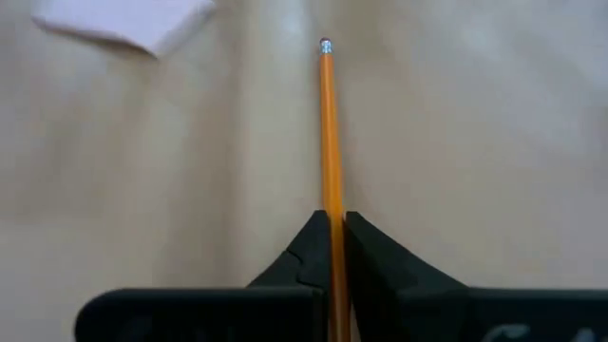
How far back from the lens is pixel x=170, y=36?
Approximately 0.120 m.
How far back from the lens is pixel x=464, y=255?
Approximately 0.092 m.
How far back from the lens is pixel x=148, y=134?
Approximately 0.093 m.
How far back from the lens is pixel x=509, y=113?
Approximately 0.138 m.
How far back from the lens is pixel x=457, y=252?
Approximately 0.092 m.
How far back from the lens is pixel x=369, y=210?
Approximately 0.093 m.
